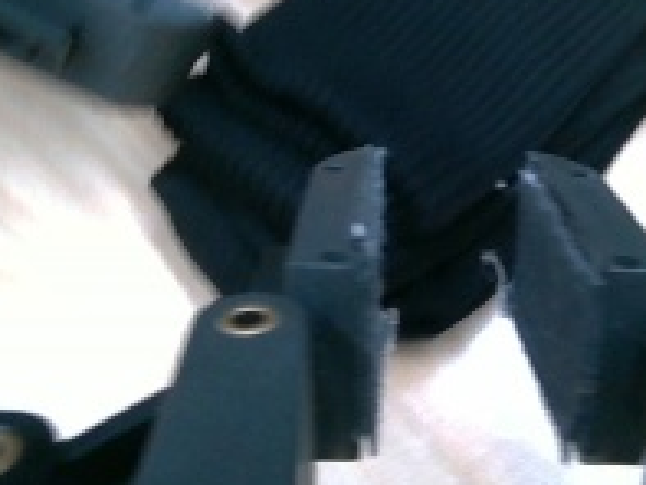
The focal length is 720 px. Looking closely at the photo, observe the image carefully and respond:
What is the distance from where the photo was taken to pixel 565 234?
79mm

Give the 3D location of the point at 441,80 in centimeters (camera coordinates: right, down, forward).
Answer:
(2.7, -3.7, 15.9)

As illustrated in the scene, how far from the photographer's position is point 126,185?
0.183m

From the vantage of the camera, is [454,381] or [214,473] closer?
[214,473]

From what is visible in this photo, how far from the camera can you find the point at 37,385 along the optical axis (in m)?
0.159

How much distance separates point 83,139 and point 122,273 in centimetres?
4.5

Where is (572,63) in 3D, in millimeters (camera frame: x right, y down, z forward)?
(57, -41, 156)

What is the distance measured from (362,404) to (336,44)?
0.109 m

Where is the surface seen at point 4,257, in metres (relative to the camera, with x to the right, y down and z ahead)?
(-0.075, 0.003, 0.177)

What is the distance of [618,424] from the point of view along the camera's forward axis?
7.5 cm

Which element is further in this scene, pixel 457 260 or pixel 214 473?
pixel 457 260

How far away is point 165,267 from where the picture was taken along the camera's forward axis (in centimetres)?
16.9

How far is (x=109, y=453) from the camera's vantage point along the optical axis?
0.068 metres

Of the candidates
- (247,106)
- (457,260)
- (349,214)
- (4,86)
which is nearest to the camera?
(349,214)

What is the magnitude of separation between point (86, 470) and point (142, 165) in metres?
0.128

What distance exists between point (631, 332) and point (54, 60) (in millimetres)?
90

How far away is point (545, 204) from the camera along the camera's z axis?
0.084m

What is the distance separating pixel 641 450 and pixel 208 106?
119 mm

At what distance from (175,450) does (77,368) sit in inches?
4.40

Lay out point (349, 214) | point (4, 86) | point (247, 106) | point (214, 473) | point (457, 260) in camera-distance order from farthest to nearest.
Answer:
point (4, 86), point (247, 106), point (457, 260), point (349, 214), point (214, 473)

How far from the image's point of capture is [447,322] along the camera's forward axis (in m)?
0.145

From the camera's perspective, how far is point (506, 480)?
0.135m
